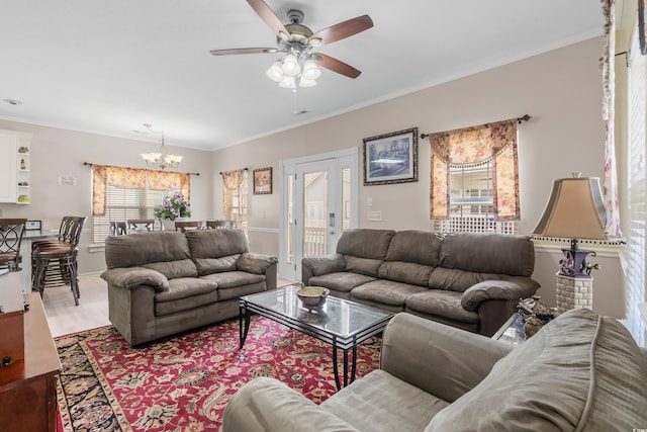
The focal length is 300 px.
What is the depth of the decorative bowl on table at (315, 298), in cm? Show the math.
Endpoints: (296, 294), (329, 294)
Real size ≈ 25.6 cm
Size in the image = 329 − 296 = 33 px
Distance from the camera = focal length × real size / size in the image = 300 × 25.6 / 33 = 232.7 cm
